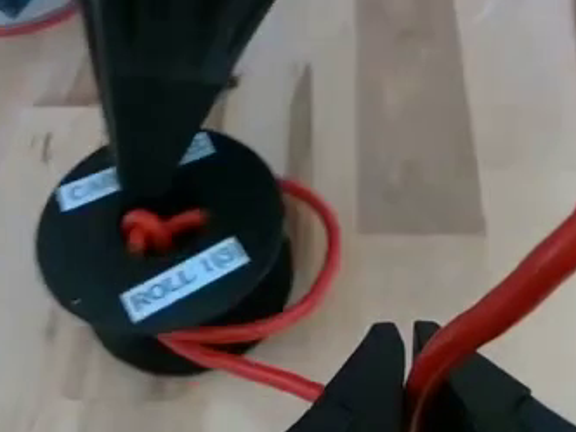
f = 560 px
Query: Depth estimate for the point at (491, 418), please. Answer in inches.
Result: about 2.5 inches
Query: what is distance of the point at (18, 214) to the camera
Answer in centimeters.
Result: about 20.5 centimeters
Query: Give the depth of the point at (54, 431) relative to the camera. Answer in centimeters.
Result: about 16.4 centimeters
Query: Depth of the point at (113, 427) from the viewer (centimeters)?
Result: about 16.2 centimeters
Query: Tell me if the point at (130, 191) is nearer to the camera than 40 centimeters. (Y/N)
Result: Y
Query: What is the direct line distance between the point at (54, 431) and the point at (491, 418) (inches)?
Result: about 5.6 inches
